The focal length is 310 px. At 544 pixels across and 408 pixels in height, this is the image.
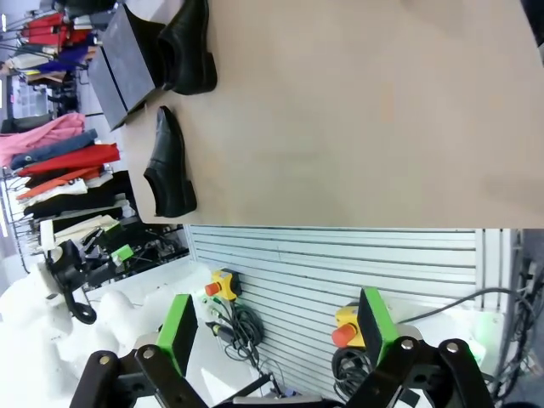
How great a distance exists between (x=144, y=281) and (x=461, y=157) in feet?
4.529

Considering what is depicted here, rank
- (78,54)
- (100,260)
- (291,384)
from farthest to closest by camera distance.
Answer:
(78,54) → (291,384) → (100,260)

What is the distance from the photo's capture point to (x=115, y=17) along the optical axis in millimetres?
601

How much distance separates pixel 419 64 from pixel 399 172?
131mm

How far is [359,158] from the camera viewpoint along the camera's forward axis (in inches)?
15.16

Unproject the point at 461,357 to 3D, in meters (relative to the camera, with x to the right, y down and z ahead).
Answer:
(0.063, 0.049, 0.081)

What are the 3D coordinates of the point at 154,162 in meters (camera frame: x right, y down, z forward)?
(-0.282, -0.112, 0.696)

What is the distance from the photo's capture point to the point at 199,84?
53.5cm

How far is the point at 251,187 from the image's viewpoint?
566 millimetres

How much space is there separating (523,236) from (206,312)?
964 mm

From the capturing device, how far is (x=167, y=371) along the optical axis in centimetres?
8.2

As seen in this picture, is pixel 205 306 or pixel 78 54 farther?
pixel 78 54

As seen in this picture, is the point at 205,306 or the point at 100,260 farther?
the point at 205,306

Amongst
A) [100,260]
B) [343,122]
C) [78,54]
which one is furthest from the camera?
[78,54]

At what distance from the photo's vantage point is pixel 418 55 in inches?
11.34

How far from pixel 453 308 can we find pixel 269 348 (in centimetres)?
65.1

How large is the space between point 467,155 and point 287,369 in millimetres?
850

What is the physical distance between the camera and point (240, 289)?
959 millimetres

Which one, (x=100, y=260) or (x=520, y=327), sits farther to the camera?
(x=100, y=260)

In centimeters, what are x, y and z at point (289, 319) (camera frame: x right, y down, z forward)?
(4.8, 30.4, 82.0)

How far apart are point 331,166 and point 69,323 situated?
0.613 meters

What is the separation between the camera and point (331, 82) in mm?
383

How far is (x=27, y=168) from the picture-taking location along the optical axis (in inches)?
59.69
